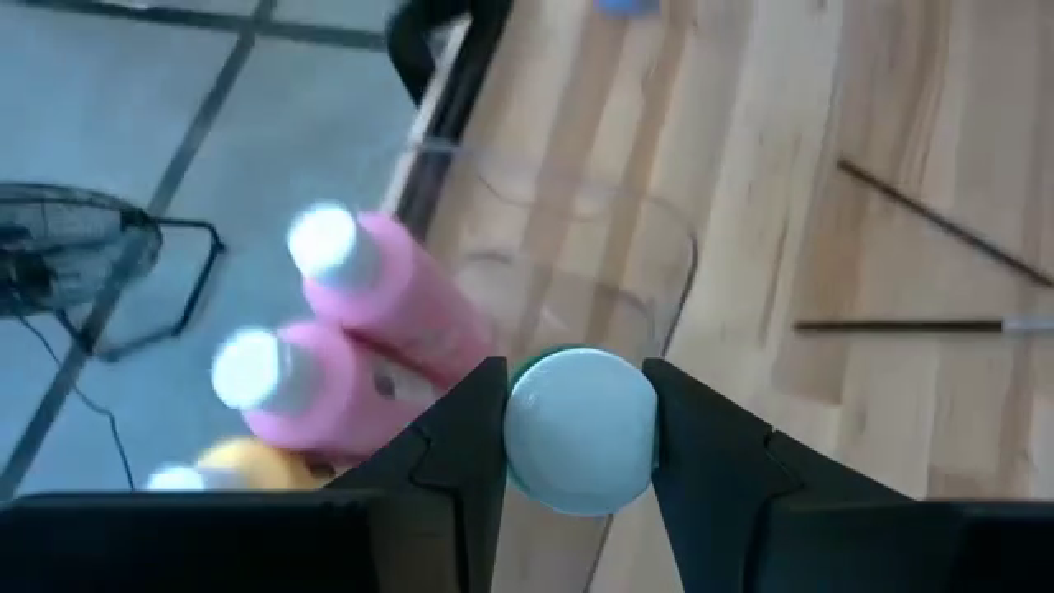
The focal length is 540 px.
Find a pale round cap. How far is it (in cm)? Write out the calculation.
Position in the image: (583, 402)
Endpoints: (580, 348), (580, 514)
Apparent span = 514 - 348 = 166 px
Actual span ≈ 2.8 cm
Distance from the camera = focal length × actual span / apparent span = 540 × 2.8 / 166 = 9.1 cm
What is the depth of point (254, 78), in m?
1.646
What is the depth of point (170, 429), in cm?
131.2
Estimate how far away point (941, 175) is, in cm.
32.1
